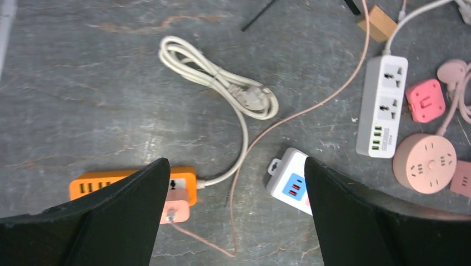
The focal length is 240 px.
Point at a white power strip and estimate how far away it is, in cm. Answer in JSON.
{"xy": [386, 67], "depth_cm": 36.2}
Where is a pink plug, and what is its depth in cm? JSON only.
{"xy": [424, 95], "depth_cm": 39.6}
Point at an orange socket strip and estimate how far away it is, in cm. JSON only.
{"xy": [94, 180], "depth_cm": 30.5}
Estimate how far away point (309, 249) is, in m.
0.407
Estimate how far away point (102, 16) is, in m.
0.314
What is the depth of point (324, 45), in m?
0.372
